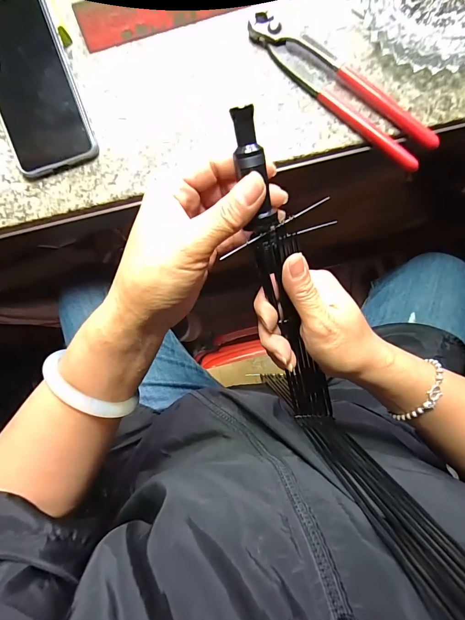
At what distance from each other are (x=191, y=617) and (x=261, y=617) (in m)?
0.035

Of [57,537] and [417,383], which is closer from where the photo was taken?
[57,537]

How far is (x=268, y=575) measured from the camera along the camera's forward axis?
0.529ft

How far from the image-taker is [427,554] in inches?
6.67

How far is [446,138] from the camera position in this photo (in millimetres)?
893

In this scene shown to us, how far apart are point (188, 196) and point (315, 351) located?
13.6cm

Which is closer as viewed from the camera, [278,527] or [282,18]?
[278,527]

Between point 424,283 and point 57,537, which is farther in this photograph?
point 424,283

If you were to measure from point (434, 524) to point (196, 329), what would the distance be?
809mm

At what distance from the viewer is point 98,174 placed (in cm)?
32.0

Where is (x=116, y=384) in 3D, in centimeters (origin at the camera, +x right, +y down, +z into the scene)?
(-7.8, 5.0, 23.0)

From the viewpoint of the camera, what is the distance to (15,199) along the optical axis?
0.325 meters

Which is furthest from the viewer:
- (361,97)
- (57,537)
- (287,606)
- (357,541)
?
(361,97)

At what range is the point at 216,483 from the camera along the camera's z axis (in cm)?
22.6

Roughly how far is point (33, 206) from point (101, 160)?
77 millimetres

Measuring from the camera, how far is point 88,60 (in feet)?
1.094

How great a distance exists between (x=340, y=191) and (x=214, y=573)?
3.375 feet

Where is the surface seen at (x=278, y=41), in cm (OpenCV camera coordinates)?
(4.1, -24.3, 31.0)

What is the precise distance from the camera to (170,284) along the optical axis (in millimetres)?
190

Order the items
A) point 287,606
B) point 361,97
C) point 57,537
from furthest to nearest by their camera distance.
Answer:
point 361,97
point 57,537
point 287,606

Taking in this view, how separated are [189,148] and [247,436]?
28.2 cm

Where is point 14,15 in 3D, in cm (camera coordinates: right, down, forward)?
(-19.6, -26.5, 30.7)

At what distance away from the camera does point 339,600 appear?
15.6cm
